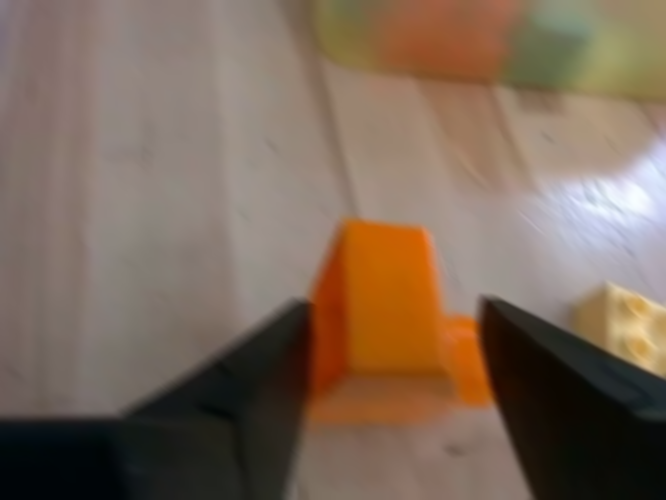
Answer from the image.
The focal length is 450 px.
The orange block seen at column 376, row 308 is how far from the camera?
8.4 cm.
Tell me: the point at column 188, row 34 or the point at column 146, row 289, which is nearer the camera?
The point at column 146, row 289.
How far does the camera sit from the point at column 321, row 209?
16.6 cm.
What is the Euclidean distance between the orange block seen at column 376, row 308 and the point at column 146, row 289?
8.5 cm.
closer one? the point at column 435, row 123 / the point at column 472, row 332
The point at column 472, row 332.
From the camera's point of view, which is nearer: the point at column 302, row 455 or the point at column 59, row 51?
The point at column 302, row 455.
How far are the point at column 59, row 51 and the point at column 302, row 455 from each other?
16.9 cm.
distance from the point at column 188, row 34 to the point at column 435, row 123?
11.3 cm.
